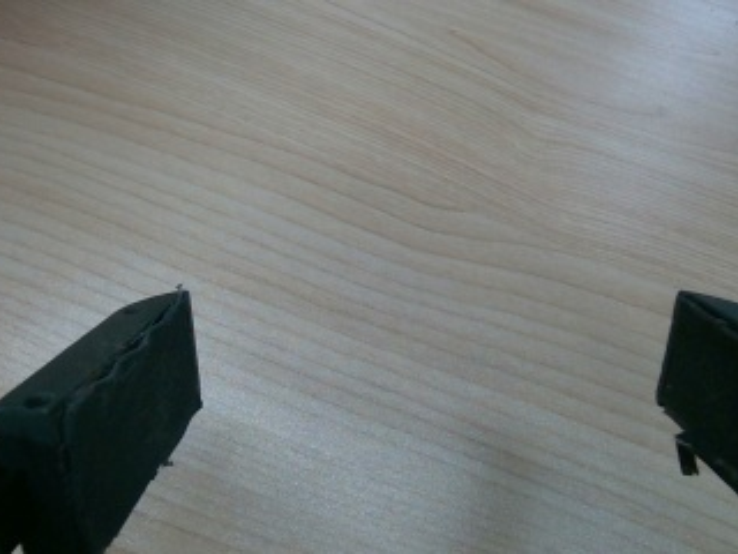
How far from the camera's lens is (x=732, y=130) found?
216 millimetres

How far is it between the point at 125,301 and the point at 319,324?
0.181ft

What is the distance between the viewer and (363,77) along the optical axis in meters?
0.205

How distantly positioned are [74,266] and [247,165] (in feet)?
0.205

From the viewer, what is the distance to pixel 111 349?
70 mm

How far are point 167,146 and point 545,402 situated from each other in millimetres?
148

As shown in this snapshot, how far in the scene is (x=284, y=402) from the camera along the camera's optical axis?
133 mm

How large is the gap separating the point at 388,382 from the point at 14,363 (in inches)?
3.84

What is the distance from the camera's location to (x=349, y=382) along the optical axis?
0.138 metres

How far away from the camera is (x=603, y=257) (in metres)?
0.171

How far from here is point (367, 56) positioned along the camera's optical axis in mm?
212

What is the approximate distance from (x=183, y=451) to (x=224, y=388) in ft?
0.059

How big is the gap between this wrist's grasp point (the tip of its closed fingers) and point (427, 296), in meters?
0.044

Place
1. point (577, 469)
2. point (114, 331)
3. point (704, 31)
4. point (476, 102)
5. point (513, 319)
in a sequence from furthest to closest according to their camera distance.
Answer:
point (704, 31) → point (476, 102) → point (513, 319) → point (577, 469) → point (114, 331)

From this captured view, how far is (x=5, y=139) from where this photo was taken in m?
0.168

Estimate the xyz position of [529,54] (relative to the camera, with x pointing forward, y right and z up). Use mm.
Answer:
(228, 74, 102)

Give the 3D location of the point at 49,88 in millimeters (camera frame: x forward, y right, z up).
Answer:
(182, -115, 68)

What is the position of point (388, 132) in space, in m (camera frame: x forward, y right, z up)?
(0.190, 0.008, 0.055)

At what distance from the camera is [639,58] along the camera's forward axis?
0.236 m

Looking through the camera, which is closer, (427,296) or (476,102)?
(427,296)

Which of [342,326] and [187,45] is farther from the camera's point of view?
[187,45]

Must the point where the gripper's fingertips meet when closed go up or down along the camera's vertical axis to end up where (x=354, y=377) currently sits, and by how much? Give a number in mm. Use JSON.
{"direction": "down", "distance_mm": 21}

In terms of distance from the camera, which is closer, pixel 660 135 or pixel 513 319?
pixel 513 319

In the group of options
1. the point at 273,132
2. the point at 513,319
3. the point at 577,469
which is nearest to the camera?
the point at 577,469

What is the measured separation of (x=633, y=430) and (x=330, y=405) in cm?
8.6

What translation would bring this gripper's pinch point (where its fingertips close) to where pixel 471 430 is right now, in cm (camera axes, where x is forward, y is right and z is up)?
(2.3, 1.6, -3.5)

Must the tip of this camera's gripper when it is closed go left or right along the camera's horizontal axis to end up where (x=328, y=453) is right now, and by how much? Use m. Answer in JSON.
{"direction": "left", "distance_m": 0.022}
